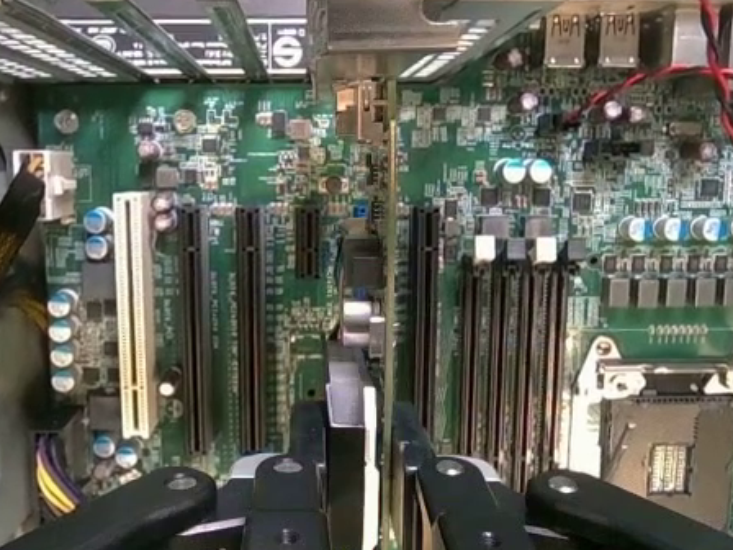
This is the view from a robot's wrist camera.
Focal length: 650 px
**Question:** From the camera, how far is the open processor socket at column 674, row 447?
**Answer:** 0.254m

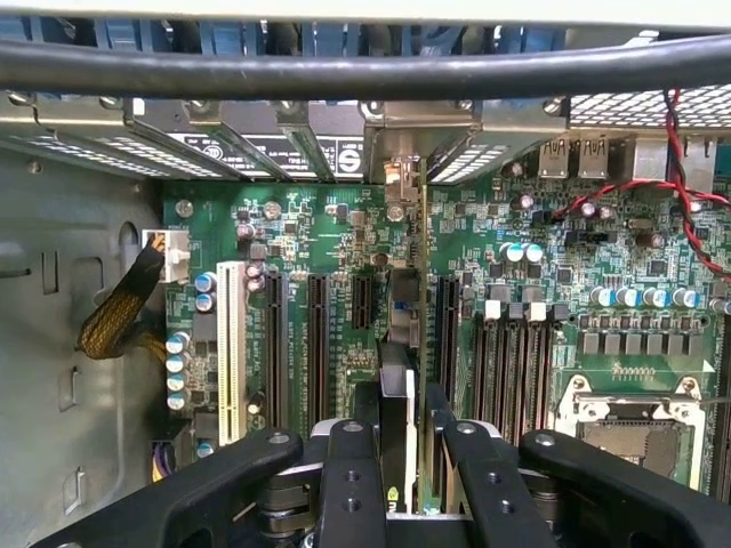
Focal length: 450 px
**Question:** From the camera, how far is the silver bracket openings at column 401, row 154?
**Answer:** 0.133m

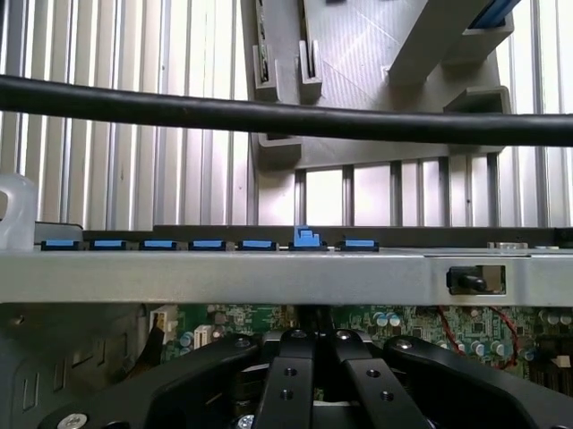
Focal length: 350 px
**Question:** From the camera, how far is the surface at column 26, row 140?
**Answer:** 0.300m

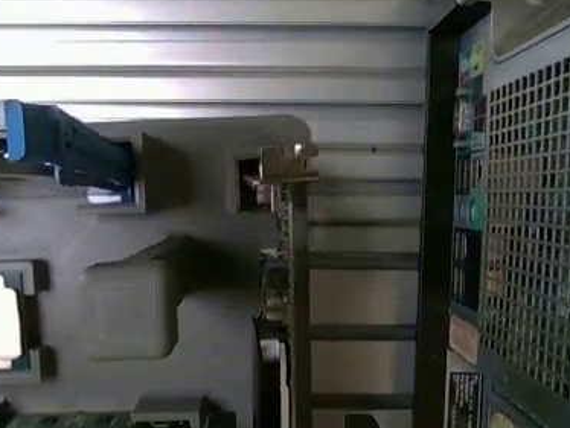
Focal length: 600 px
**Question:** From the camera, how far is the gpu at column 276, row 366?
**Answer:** 0.245m

